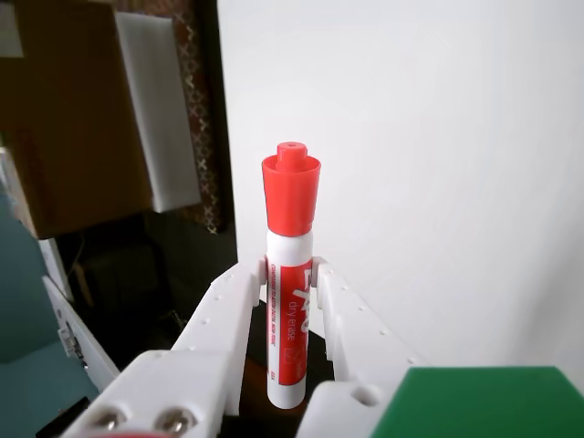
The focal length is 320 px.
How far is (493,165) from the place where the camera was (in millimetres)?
251

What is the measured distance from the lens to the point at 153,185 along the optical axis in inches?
32.65

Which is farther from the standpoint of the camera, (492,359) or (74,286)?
(74,286)

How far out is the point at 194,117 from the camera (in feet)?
2.71

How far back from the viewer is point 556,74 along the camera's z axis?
21.0cm

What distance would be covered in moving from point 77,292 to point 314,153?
11.576 feet

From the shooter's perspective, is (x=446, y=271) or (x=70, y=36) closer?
(x=446, y=271)

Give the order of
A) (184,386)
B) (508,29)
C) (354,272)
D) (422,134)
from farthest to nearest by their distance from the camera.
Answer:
(354,272) → (422,134) → (508,29) → (184,386)

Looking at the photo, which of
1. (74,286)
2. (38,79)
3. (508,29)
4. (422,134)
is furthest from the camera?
(74,286)

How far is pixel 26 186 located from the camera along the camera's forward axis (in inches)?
25.59

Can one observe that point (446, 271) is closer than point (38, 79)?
Yes

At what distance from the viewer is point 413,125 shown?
28.8cm

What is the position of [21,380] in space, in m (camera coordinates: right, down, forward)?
(-2.605, 1.523, 2.999)

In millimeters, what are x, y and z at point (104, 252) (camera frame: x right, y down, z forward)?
(-1768, 273, 3015)

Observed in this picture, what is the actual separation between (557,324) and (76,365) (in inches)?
159.99

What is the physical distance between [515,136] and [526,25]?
0.07 meters

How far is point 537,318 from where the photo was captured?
25.4 cm

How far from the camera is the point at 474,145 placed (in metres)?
0.26

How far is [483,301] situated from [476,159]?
0.408ft

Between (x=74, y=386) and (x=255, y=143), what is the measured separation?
364.2cm

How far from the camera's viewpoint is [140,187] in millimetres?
829

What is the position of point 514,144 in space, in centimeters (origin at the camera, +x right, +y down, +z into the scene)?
(16.8, -5.9, 23.8)

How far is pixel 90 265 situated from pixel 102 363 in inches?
38.03
